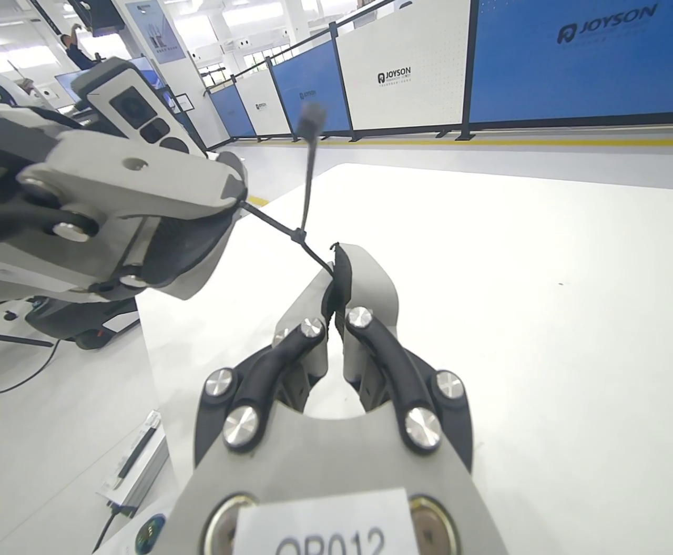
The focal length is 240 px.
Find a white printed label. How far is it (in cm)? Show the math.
Position in the image: (372, 523)
Opposite edges: (237, 521), (411, 521)
Size in the image = 411 - 237 = 174 px
Actual size ≈ 3.3 cm
Distance = focal length × actual size / size in the image = 240 × 3.3 / 174 = 4.6 cm
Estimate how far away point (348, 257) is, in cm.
10.7
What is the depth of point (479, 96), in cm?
190.1
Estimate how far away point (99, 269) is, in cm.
9.4
